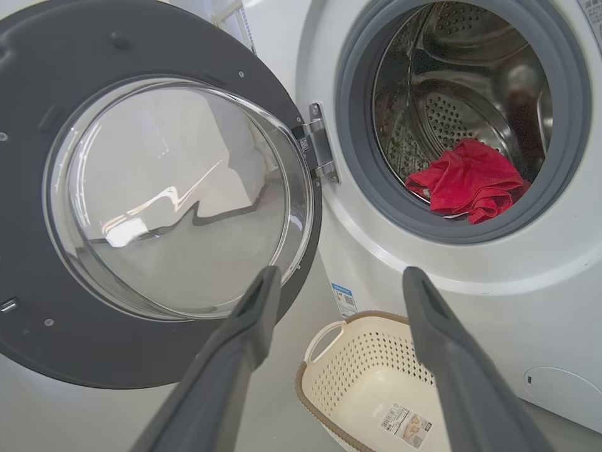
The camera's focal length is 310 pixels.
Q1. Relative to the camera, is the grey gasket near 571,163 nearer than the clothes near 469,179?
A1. Yes

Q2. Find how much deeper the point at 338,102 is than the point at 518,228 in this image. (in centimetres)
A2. Approximately 10.9 centimetres

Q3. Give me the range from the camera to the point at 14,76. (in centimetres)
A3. Approximately 25.4 centimetres

